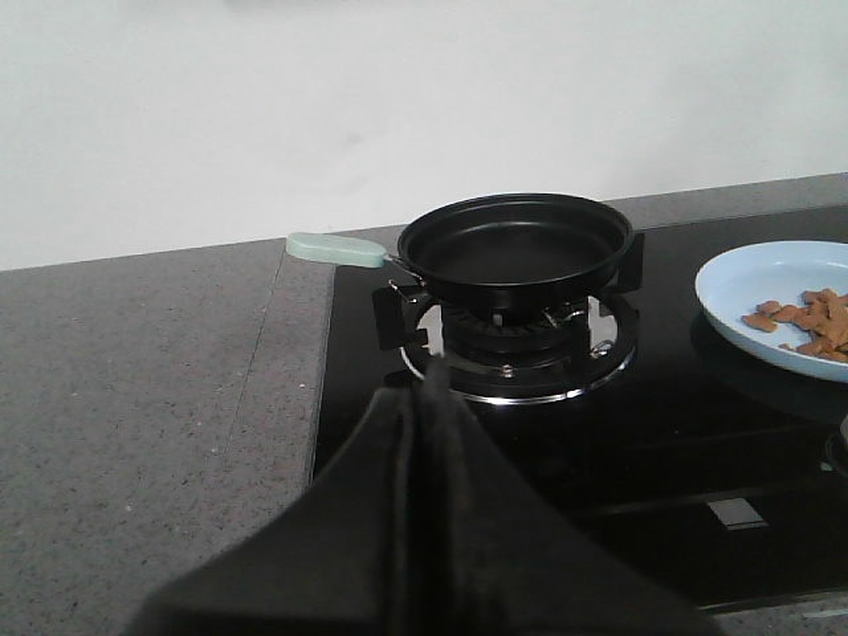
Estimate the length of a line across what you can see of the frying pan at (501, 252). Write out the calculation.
Real size: about 21.5 cm
Edges: (289, 253), (626, 253)
Size in pixels = 626 - 289 = 337 px
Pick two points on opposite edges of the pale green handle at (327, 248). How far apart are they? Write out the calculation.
Real size: about 6.5 cm
Edges: (286, 243), (386, 256)
Size in pixels = sqrt((386 - 286)^2 + (256 - 243)^2) = 101 px
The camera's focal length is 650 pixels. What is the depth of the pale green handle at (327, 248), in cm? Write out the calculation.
Distance = focal length * real size / size in pixels = 650 * 6.5 / 101 = 41.8 cm
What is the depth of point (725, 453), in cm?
37.4
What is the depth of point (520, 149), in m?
0.721
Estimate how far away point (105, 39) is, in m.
0.635
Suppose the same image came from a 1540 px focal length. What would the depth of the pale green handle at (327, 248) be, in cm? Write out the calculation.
Distance = focal length * real size / size in pixels = 1540 * 6.5 / 101 = 99.1 cm
